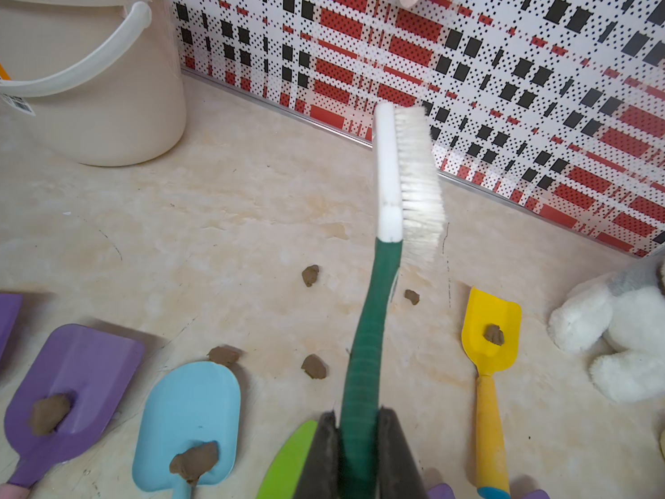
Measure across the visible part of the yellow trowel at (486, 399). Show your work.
Real size: about 20.0 cm
Endpoints: (481, 496), (493, 296)
Size in pixels = sqrt((493 - 481)^2 + (496 - 296)^2) = 200 px
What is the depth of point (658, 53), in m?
0.39
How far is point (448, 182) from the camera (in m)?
0.54
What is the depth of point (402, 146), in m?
0.14
